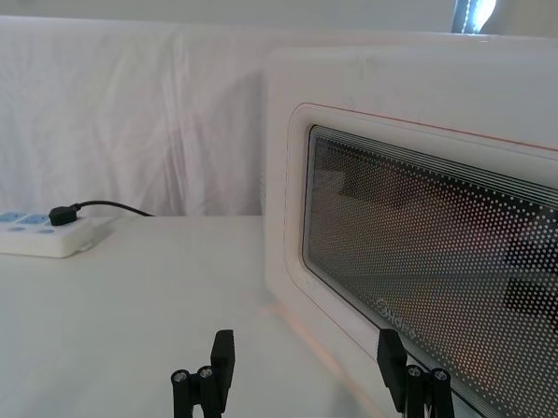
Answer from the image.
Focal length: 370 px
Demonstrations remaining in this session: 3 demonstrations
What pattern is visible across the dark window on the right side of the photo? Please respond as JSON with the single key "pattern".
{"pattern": "small dots"}

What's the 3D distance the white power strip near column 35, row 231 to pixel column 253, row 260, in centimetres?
Roughly 28.3 centimetres.

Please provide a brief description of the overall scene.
A white appliance with a dark, dotted door window stands on the right of a pale surface, and a white power strip with a black plug lies on the left. A pale, wrinkled sheet hangs in the background. Two black gripper fingers extend into view from the bottom edge.

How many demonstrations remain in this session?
3 demonstrations

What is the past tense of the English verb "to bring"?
Brought

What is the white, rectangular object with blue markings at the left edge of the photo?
A power strip

